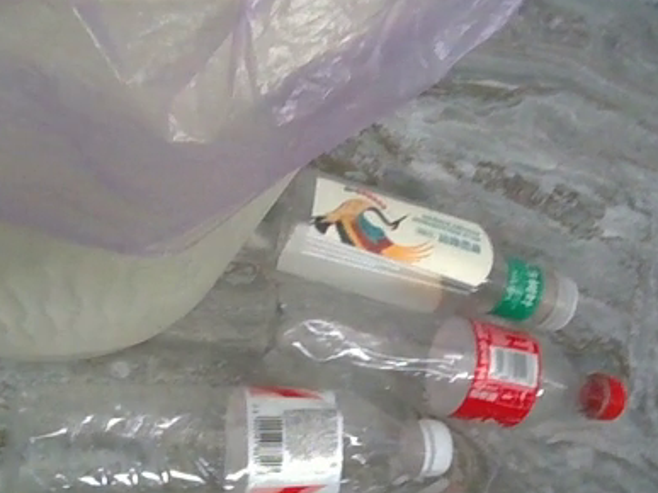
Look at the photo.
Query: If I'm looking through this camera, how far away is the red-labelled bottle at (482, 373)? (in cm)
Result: 37.6 centimeters
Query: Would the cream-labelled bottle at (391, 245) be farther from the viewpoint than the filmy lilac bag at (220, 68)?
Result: Yes
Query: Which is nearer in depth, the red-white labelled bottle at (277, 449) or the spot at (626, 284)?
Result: The red-white labelled bottle at (277, 449)
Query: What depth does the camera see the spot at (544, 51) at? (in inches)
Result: 23.6 inches
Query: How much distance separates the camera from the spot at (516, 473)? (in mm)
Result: 423 millimeters
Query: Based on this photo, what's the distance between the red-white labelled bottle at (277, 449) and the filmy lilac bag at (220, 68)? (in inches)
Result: 9.5 inches
